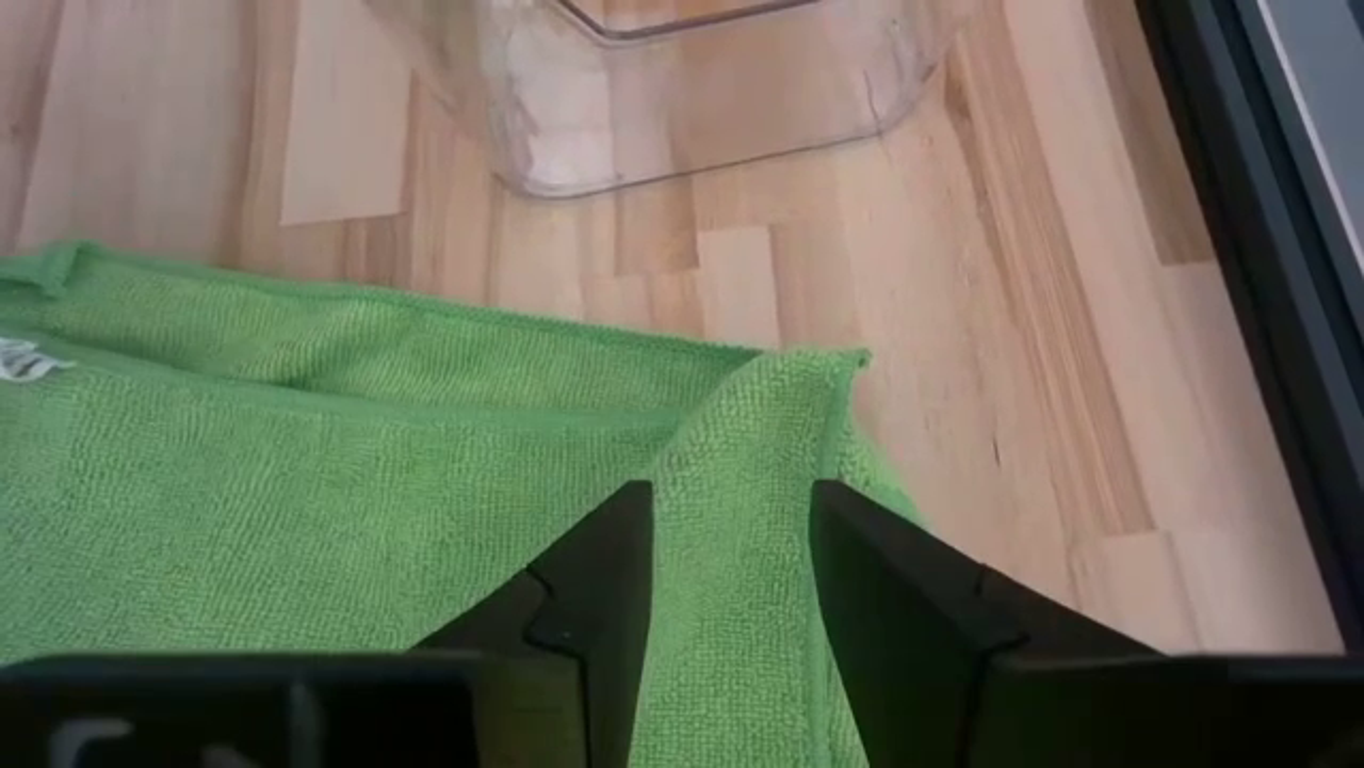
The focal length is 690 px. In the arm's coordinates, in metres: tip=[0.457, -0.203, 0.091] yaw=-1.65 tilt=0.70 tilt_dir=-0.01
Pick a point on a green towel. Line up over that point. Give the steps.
Green towel: at (305, 455)
Going straight down, the gripper lands at: (735, 555)
Gap right in the picture ≈ -0.130 m
Gap up in the picture ≈ 0.030 m
Picture right, in the arm's axes = (cos(yaw), sin(yaw)) = (cos(-1.65), sin(-1.65)) = (-0.079, -0.997)
Picture up, in the arm's axes = (-sin(yaw), cos(yaw)) = (0.997, -0.079)
Move = gap right × picture right + gap up × picture up = -0.130 × (-0.079, -0.997) + 0.030 × (0.997, -0.079) = (0.040, 0.127) m
New position = tip + move = (0.457, -0.203) + (0.040, 0.127) = (0.497, -0.076) m
Distance to move = √(0.040² + 0.127²) = 0.133 m
Lined up before moving (within 0.02 m)? 0.133 ≥ 0.02, so no
